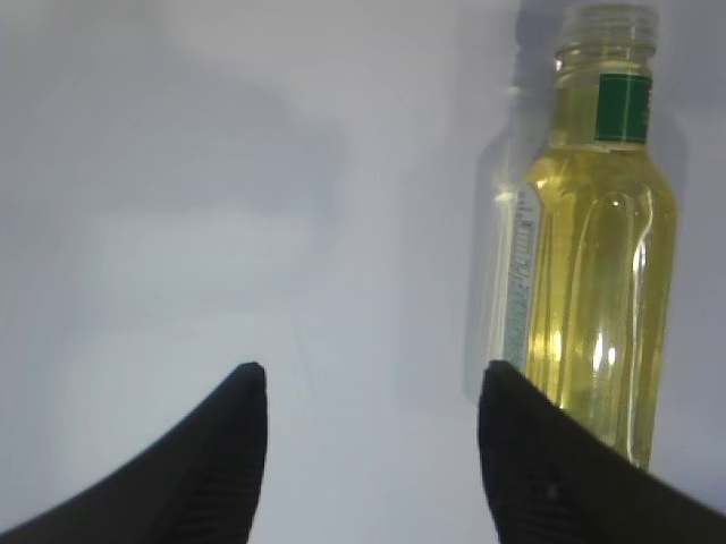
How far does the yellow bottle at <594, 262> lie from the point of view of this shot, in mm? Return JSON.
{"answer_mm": 229}
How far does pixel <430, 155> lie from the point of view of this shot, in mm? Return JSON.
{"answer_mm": 287}
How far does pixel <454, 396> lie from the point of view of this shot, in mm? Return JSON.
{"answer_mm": 302}
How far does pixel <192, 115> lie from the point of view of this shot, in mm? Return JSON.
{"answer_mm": 289}
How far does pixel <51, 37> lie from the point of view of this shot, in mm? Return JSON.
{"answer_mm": 287}
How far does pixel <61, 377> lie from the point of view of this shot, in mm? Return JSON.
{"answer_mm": 309}
